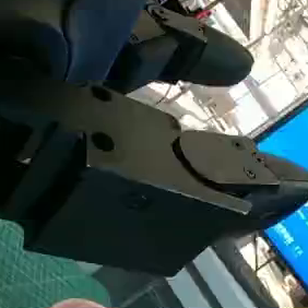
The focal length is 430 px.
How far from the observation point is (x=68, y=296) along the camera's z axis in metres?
0.499

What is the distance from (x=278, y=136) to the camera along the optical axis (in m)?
1.116

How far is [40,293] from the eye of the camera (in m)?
0.463

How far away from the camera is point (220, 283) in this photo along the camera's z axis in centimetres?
103.6

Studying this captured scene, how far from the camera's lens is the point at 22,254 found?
0.474 meters

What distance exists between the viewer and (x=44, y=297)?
0.464 metres

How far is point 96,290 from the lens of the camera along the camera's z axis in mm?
558
